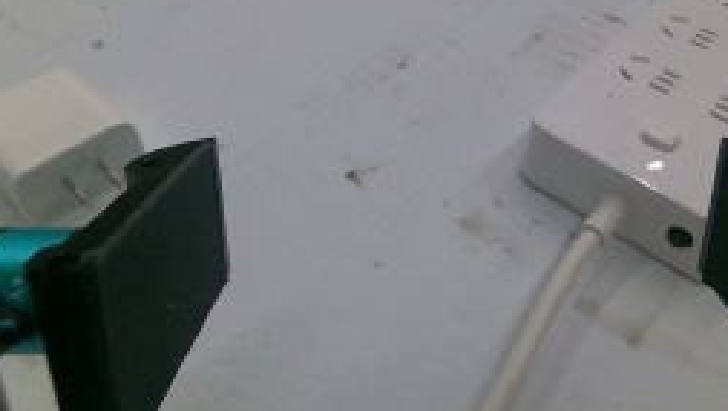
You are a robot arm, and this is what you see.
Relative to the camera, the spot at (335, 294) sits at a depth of 22 cm.
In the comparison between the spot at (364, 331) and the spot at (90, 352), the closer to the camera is the spot at (90, 352).
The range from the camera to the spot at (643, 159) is 22 cm.
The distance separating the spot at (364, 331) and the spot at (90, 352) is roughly 14 cm.
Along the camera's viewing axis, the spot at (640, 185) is 21 cm out.
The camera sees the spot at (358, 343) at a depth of 20 cm.
